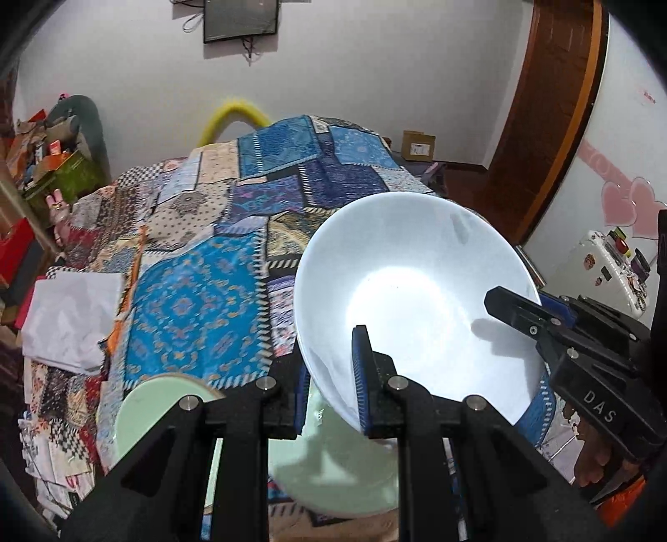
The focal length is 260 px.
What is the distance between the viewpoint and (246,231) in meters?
0.419

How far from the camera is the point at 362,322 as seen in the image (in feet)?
0.470

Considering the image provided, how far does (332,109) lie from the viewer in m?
1.379

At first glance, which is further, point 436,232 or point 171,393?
point 171,393

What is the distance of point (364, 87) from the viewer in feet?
4.274

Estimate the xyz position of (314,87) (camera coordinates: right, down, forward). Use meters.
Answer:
(-0.119, -1.080, 1.237)

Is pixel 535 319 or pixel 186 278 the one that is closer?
pixel 535 319

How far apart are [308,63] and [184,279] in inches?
55.71

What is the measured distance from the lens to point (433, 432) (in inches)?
2.17

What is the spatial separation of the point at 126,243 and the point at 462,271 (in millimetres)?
837

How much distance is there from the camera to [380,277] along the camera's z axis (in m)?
0.157

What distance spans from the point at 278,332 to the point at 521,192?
7.278 ft

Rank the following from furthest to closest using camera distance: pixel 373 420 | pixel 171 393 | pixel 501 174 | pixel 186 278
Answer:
1. pixel 501 174
2. pixel 186 278
3. pixel 171 393
4. pixel 373 420

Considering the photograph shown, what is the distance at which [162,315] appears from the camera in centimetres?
30.7

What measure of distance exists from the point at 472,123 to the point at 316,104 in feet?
4.333

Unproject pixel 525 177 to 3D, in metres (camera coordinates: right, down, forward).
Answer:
(1.557, -0.749, 1.559)

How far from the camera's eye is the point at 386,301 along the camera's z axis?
153 millimetres

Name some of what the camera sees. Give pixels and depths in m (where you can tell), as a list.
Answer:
- pale green plate (342,471): 0.197 m
- white folded cloth (71,317)
- large white bowl (417,292): 0.159 m
- wooden door (550,104)
